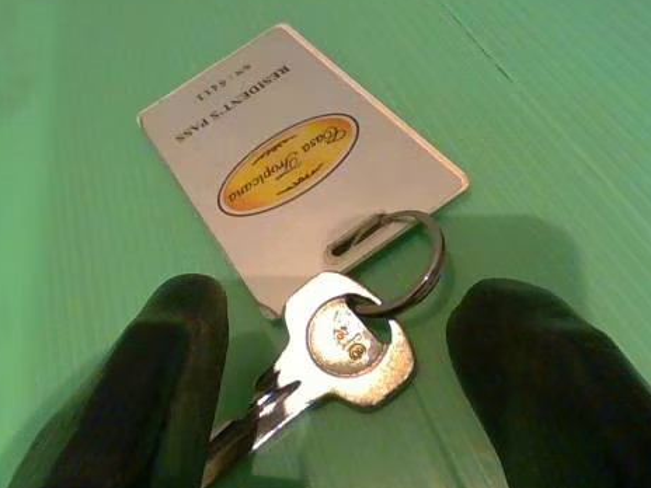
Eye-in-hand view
Input: Estimate the distance between the camera and the silver key at [333, 349].
A) 10.9 cm
B) 6.9 cm
Output: A
Input: Estimate the distance between the camera and point [637, 282].
A) 11.1 cm
B) 6.4 cm
Output: A
Input: Estimate the distance between the camera and the grey pass card at [289, 161].
A) 3.7 cm
B) 7.3 cm
C) 14.3 cm
D) 27.9 cm
Output: C
Input: Estimate the distance between the camera and point [584, 338].
A) 7.5 cm
B) 16.1 cm
Output: A
